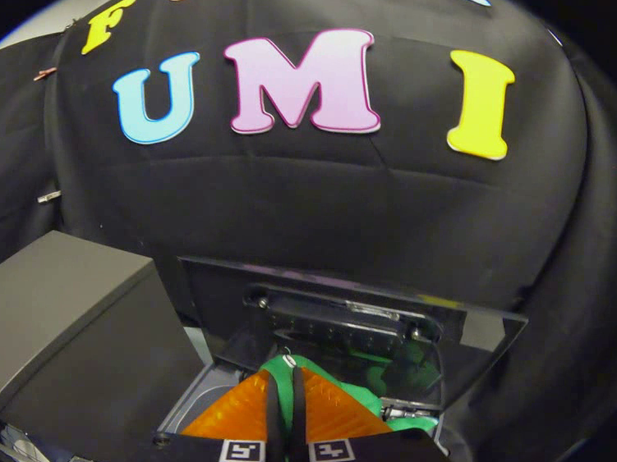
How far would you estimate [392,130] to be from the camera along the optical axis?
553mm

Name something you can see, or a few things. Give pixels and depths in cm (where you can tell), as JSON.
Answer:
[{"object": "dark hinge bar", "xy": [343, 322], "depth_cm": 27.9}, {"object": "green cloth", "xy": [367, 400]}, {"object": "washing machine", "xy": [200, 392], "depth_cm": 33.7}]

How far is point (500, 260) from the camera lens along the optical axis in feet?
2.04

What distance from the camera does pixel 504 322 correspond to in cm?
21.1

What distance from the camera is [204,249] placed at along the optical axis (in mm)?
833

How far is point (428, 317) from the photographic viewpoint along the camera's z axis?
0.24 m

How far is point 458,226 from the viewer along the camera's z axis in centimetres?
62.0

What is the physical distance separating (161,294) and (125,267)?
0.242 feet

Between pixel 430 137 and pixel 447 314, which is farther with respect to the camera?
pixel 430 137

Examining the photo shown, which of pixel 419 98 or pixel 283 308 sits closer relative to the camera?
pixel 283 308

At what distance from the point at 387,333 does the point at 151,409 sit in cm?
38.1

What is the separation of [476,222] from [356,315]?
524 mm

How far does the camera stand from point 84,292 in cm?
24.7

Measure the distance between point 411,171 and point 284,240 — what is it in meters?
0.40

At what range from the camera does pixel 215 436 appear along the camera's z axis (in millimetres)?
62

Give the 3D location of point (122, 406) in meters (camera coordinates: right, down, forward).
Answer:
(-0.258, 0.273, 0.225)

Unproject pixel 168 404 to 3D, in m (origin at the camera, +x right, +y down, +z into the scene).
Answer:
(-0.232, 0.326, 0.312)

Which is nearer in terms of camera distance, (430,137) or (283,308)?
(283,308)
